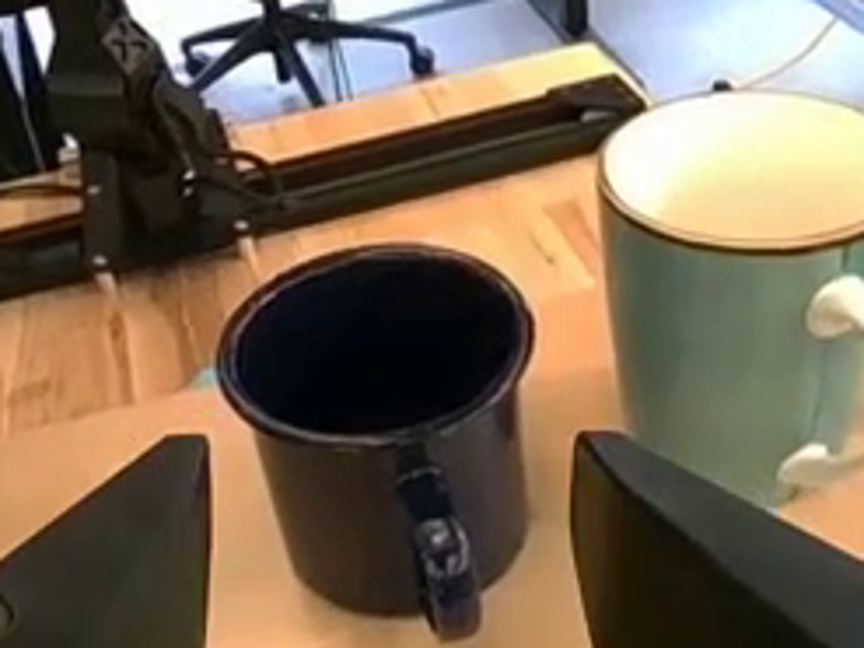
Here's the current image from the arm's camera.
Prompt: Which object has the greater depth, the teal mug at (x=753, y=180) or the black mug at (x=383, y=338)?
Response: the black mug

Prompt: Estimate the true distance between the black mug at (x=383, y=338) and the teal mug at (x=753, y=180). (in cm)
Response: about 13.7 centimetres

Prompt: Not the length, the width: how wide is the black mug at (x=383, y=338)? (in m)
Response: about 0.082 metres

